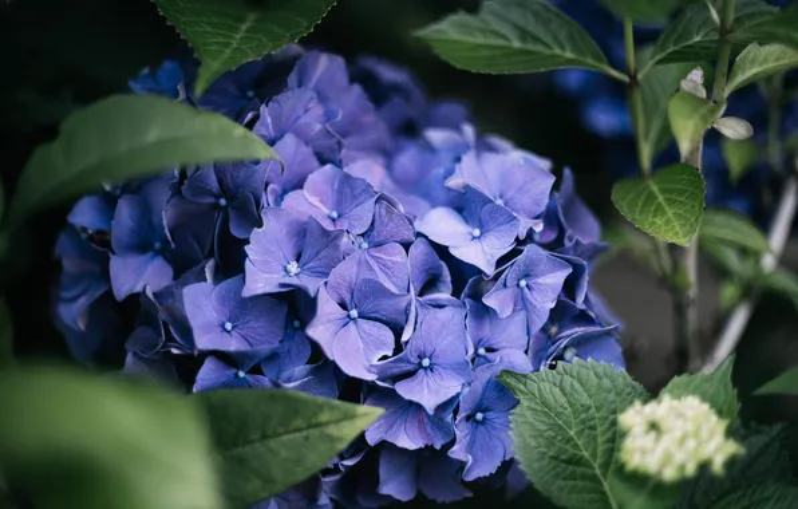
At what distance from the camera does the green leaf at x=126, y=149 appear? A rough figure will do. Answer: 42cm
